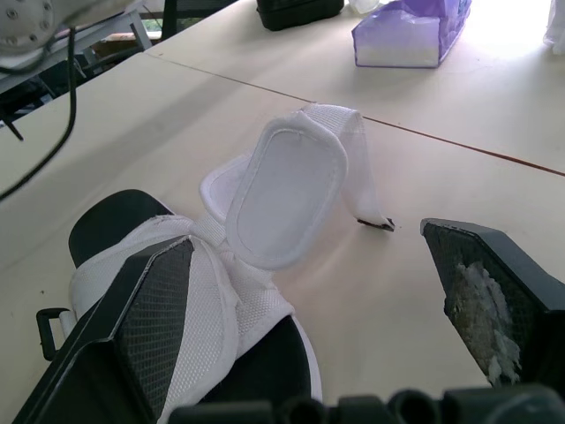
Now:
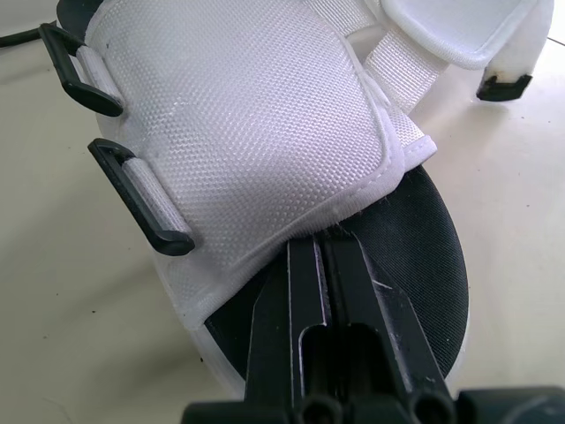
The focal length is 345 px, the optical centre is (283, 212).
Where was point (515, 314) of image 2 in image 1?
hidden
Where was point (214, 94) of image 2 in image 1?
hidden
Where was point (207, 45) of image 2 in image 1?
hidden
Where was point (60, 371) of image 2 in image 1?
out of view
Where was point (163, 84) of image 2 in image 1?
hidden
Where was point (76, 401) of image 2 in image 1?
out of view
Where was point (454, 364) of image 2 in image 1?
out of view
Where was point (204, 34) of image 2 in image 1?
hidden
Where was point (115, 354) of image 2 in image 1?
out of view
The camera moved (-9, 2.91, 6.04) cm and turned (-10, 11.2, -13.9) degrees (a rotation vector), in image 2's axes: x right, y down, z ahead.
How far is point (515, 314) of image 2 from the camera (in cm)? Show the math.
Same point in image 1: hidden, so can't triangulate
Depth by eye ≈ 11.1 cm
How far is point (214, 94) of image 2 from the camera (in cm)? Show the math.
Same point in image 1: hidden, so can't triangulate
Depth by eye ≈ 9.1 cm
